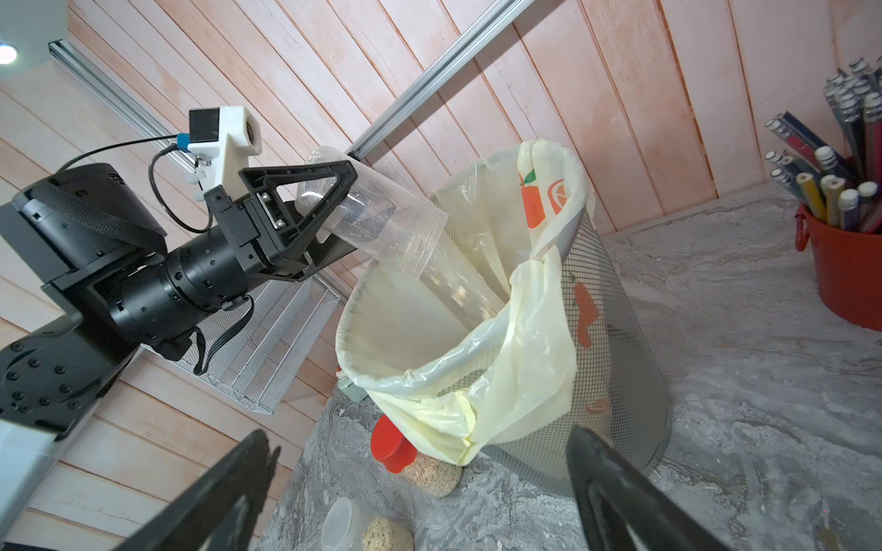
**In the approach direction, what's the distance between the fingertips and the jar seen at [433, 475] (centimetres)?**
About 19.2 centimetres

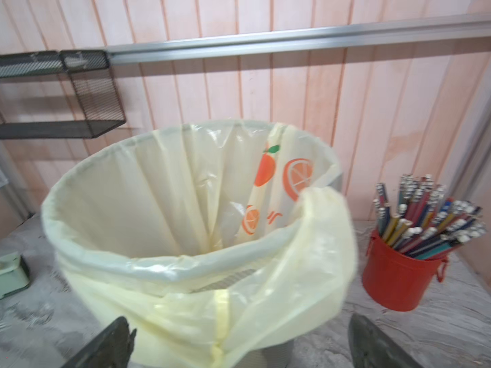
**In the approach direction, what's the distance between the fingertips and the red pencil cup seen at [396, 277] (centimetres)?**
About 21.0 centimetres

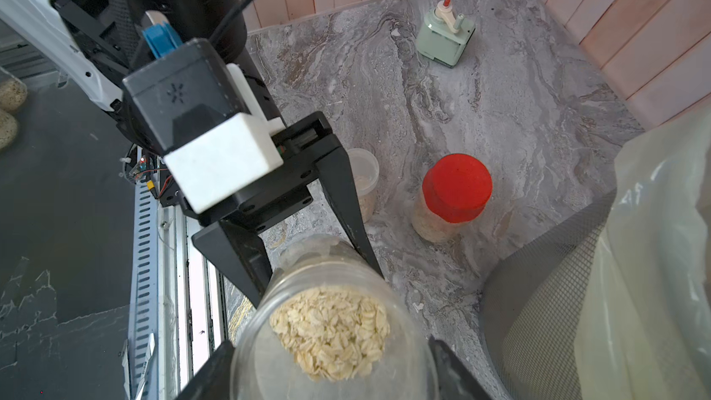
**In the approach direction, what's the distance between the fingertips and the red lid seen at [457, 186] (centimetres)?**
About 21.7 centimetres

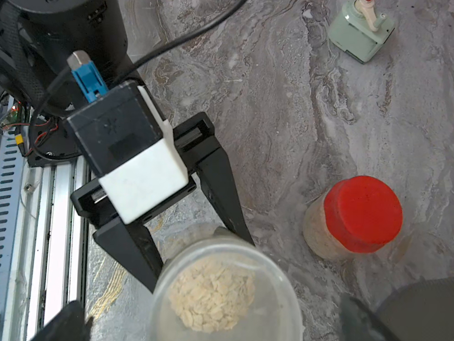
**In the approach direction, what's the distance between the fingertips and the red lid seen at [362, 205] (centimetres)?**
About 18.3 centimetres

